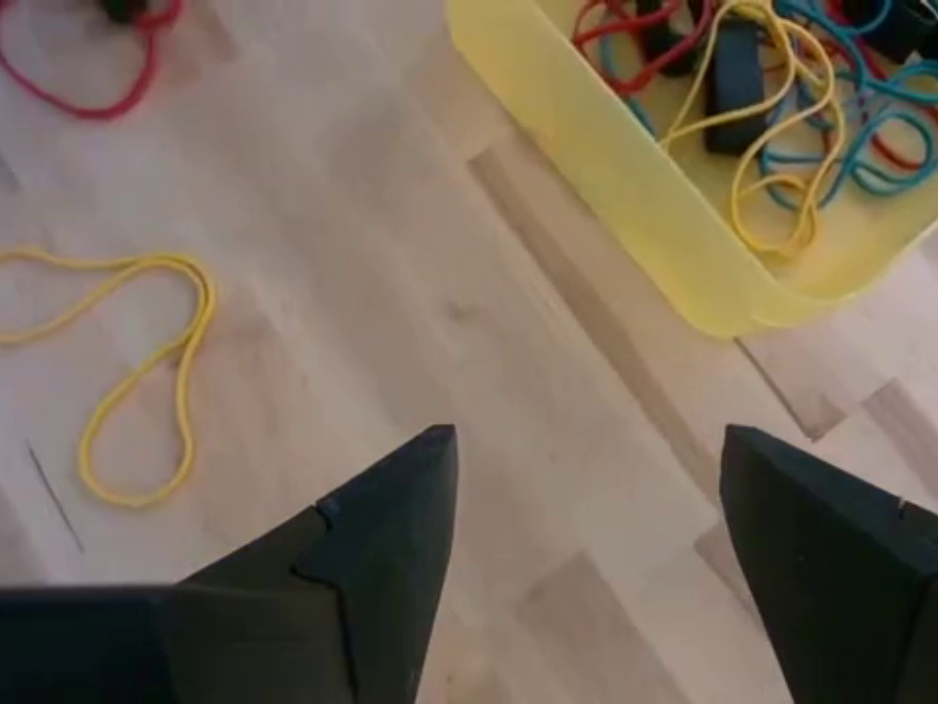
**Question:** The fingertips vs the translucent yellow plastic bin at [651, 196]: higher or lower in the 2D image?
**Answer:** lower

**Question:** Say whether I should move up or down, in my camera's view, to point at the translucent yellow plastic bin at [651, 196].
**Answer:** up

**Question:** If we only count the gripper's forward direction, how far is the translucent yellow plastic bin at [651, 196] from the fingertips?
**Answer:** about 9.7 cm

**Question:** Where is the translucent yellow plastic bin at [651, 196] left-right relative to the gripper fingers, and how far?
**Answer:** right by 2.1 cm

